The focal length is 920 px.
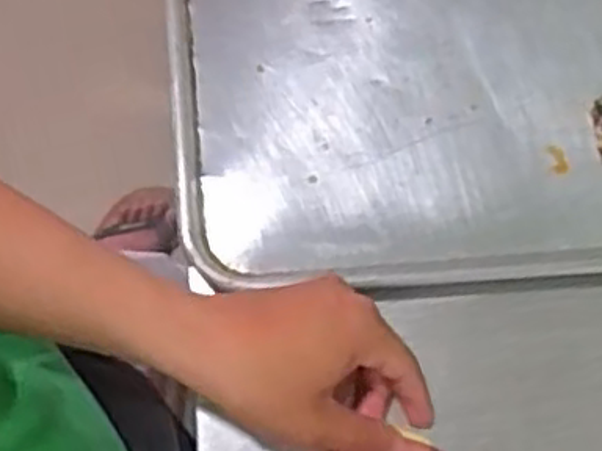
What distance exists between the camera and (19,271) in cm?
40.8

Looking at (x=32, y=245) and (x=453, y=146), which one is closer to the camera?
(x=32, y=245)

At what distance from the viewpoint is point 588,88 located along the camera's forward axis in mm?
567

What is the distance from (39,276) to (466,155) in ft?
0.87

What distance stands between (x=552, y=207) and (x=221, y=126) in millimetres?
200

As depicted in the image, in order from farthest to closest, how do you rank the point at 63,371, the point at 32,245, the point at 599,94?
the point at 599,94
the point at 63,371
the point at 32,245

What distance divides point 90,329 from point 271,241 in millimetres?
144

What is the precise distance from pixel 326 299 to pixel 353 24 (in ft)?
0.65

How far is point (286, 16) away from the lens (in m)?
0.57

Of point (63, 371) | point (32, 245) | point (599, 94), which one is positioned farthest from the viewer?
point (599, 94)

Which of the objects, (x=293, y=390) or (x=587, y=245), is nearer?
(x=293, y=390)

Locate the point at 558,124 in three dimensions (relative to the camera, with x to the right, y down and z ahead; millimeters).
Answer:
(155, -62, 562)

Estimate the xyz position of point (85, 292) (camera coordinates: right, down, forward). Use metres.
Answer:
(-0.098, 0.030, 0.418)

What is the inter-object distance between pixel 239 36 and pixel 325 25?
5.4cm

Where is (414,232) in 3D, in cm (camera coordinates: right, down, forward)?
(6.6, 0.3, 54.2)

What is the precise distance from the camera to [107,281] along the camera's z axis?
42.3cm

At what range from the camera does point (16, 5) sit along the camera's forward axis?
7.198 ft

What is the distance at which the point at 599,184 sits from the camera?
21.84 inches

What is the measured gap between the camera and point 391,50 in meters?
0.56

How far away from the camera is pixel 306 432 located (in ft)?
1.45

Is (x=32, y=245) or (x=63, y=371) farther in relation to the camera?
(x=63, y=371)

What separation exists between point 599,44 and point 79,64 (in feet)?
6.19

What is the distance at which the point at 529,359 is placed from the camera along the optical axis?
0.53 meters
